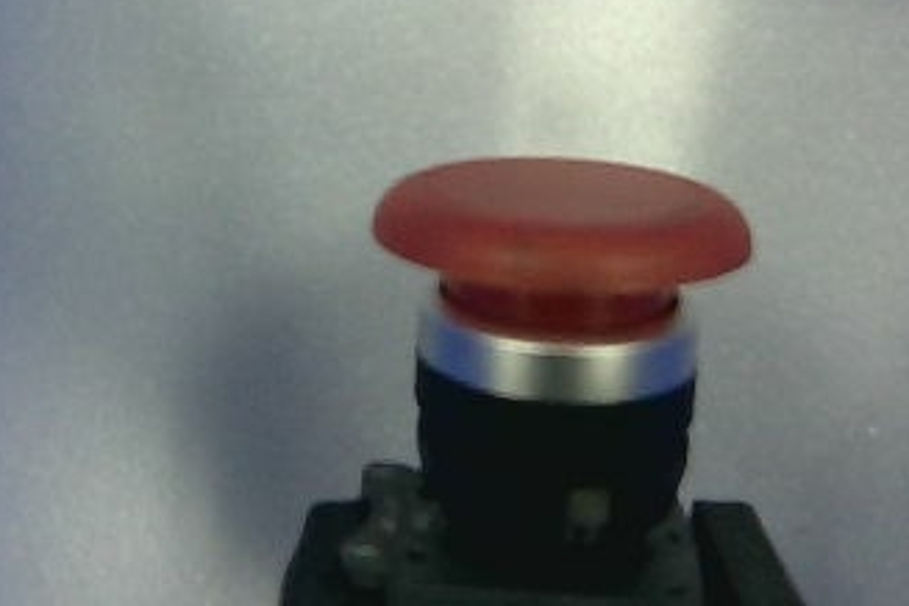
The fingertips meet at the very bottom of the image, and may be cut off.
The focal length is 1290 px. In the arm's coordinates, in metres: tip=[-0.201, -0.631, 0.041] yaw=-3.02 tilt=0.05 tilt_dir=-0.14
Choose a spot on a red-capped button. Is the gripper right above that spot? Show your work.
Red-capped button: at (579, 248)
Spot straight below the gripper: (528, 582)
Error right in the image: about 0.006 m
Error up in the image: about 0.048 m
Image right, in the arm's axes = (cos(yaw), sin(yaw)) = (cos(-3.02), sin(-3.02)) = (-0.993, -0.121)
Image up, in the arm's axes = (-sin(yaw), cos(yaw)) = (0.121, -0.993)
Move = error right * image right + error up * image up = 0.006 * (-0.993, -0.121) + 0.048 * (0.121, -0.993) = (0.000, -0.048) m
Goal = tip + move = (-0.201, -0.631) + (0.000, -0.048) = (-0.201, -0.679) m
Distance to move = sqrt(0.000^2 + (-0.048)^2) = 0.048 m
Lined up (within 0.02 m)? 0.048 >= 0.02, so no
